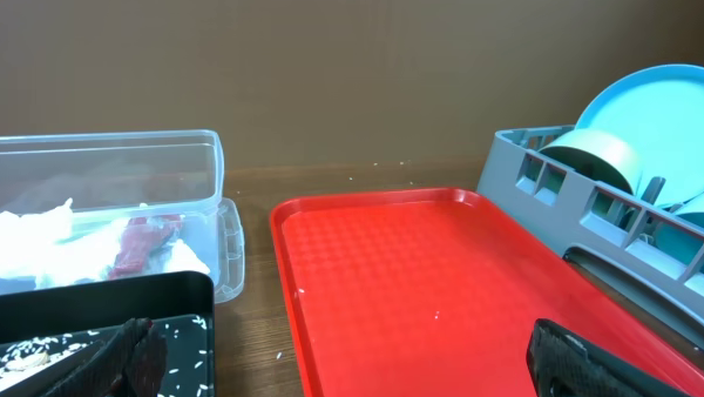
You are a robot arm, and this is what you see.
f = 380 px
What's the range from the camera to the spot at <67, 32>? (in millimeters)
459mm
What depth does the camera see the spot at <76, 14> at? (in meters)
0.455m
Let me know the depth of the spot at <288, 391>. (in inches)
10.7in
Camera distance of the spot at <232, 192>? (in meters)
0.534m
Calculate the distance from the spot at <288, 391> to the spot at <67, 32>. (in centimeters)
49.4cm
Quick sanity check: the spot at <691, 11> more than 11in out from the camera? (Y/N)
Y
